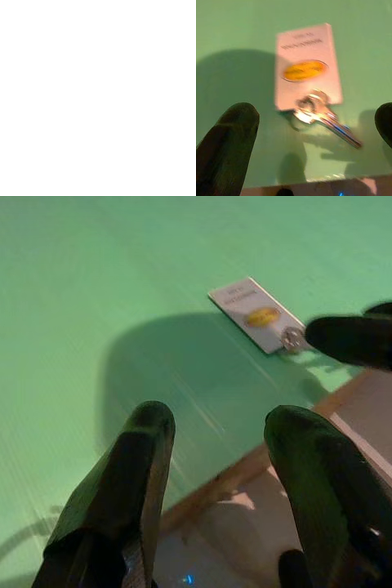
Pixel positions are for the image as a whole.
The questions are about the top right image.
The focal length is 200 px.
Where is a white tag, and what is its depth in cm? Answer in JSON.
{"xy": [305, 64], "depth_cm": 15.6}
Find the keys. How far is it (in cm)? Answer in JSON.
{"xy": [321, 114], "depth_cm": 13.3}
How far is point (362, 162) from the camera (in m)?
0.12
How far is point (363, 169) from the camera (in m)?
0.11
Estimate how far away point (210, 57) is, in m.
0.20
